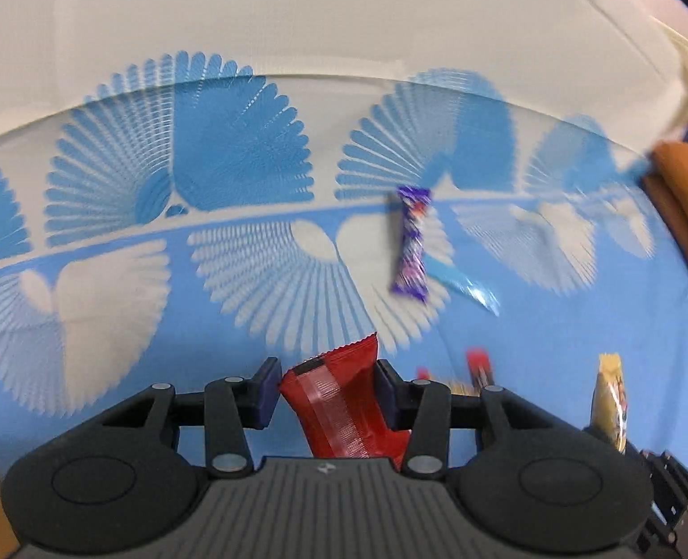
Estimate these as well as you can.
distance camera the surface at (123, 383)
The distance from the camera to the surface at (123, 383) is 22.2cm.

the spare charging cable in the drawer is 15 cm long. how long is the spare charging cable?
15 cm long

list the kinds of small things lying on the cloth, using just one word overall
wrappers

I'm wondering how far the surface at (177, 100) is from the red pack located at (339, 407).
The estimated distance from the surface at (177, 100) to the red pack located at (339, 407) is 25.4cm.

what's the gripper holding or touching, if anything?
it has a shiny red packet between its fingers.

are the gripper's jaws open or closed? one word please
open

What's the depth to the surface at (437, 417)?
As far as I can tell, the surface at (437, 417) is 8.0cm from the camera.

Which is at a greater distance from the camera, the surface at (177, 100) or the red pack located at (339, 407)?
In this photo, of the surface at (177, 100) and the red pack located at (339, 407), the more distant one is the surface at (177, 100).

